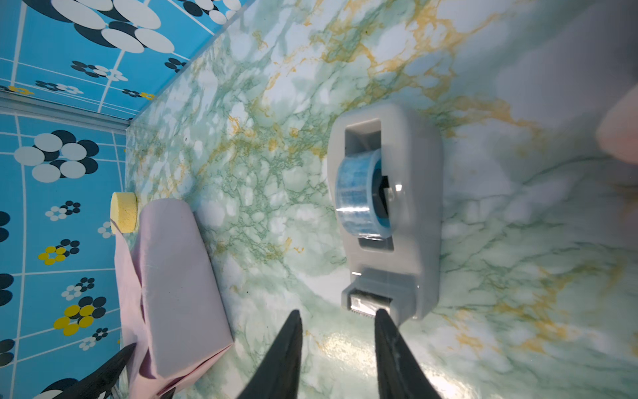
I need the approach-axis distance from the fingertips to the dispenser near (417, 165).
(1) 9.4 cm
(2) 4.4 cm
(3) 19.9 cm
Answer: (2)
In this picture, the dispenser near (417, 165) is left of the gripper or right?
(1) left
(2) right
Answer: (2)
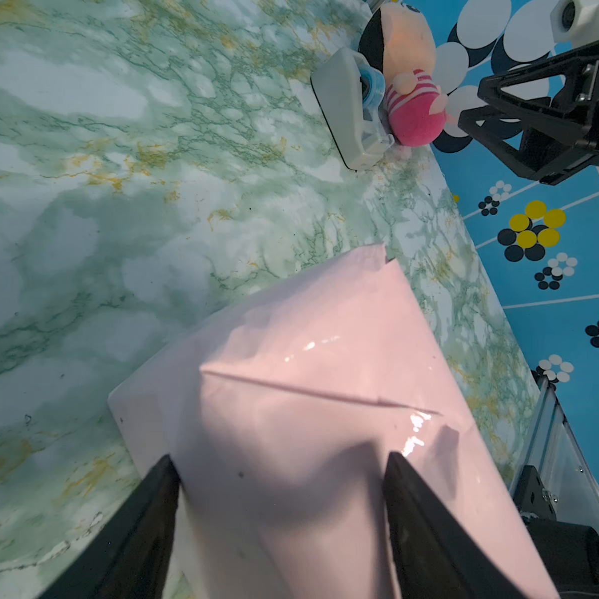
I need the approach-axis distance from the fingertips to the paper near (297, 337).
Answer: 1.0 cm
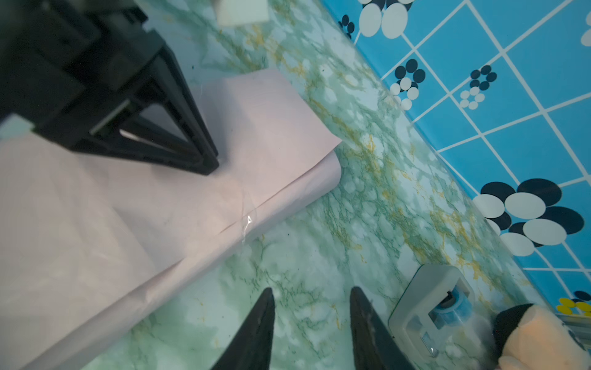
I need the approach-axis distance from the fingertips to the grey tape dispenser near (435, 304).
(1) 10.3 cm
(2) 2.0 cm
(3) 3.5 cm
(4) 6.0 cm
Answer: (1)
